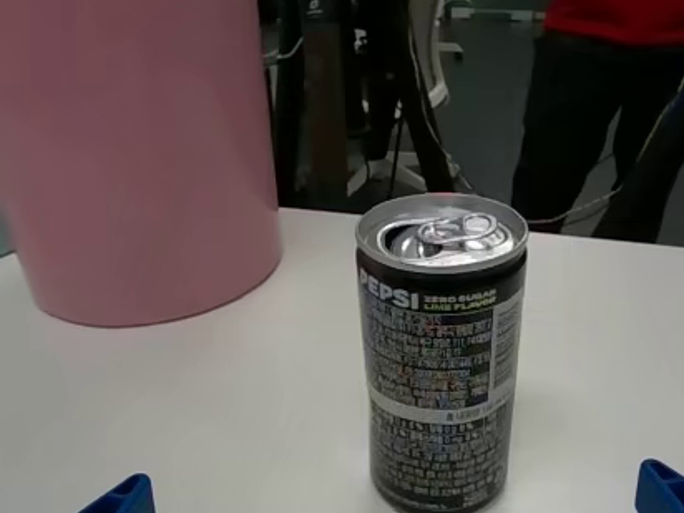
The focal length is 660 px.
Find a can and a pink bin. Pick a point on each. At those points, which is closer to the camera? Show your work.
Can: at (440, 381), depth ≈ 19.5 cm
Pink bin: at (133, 67), depth ≈ 27.9 cm
Depths: 19.5 < 27.9
Closer to the camera: can
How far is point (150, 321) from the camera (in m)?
0.341
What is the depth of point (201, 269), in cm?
34.0
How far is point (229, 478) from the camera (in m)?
0.248
